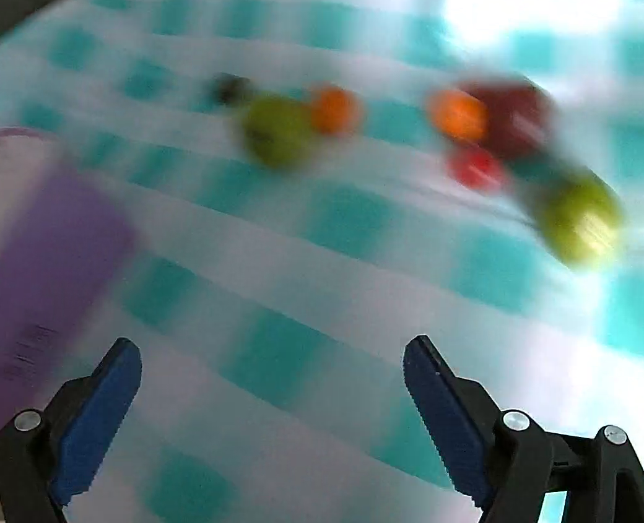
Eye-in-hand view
Can you see the small dark fruit? (Y/N) Y
How far does the camera sit from the point at <61, 295>? In m, please. 0.239m
Tell me how far into the scene the point at <274, 182> sits, measured from the camera. In m, please. 0.308m
